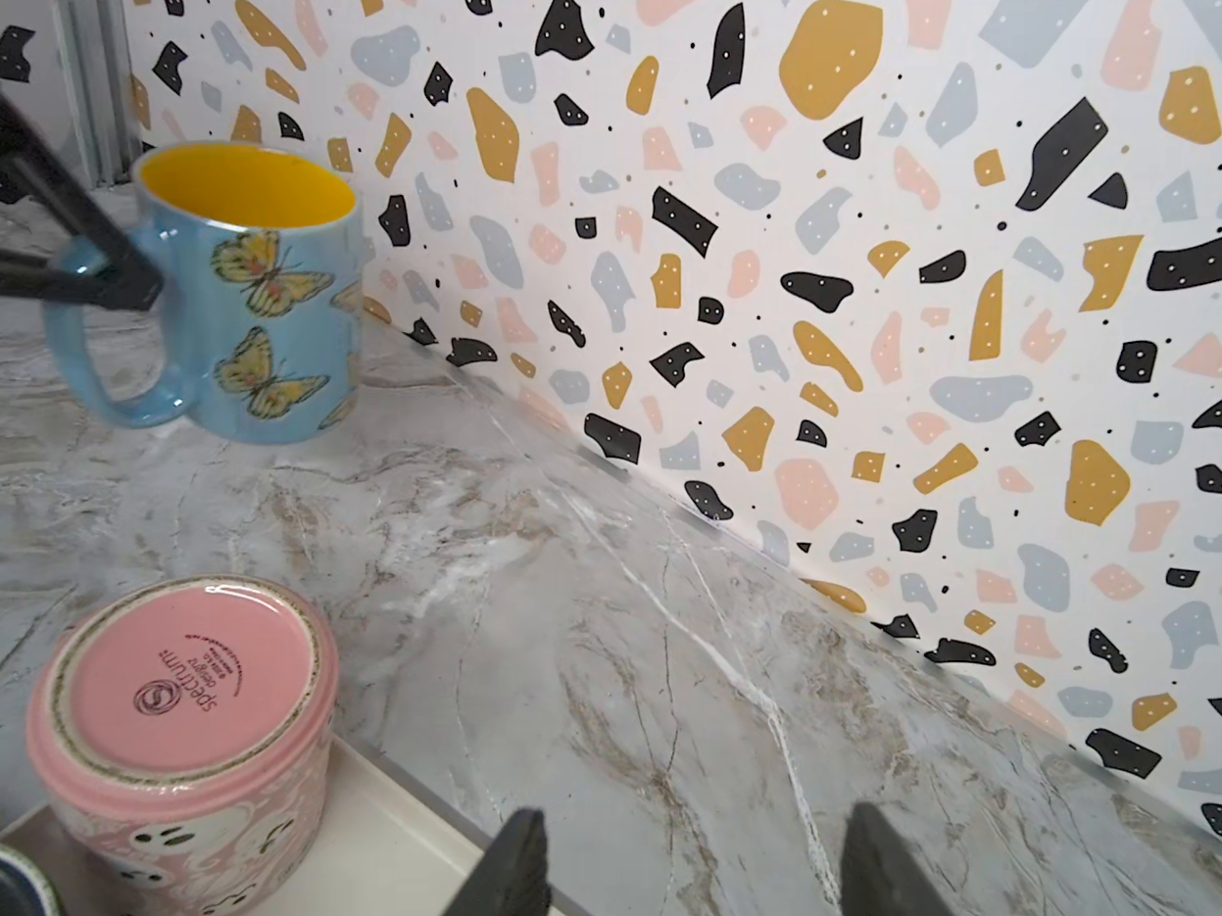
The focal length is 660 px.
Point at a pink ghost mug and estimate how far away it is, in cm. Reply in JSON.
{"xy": [177, 745], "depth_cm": 21.2}
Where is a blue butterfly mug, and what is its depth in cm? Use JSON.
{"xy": [249, 234], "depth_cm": 26.9}
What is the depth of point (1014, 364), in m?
0.451
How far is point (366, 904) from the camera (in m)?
0.296
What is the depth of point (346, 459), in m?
0.469
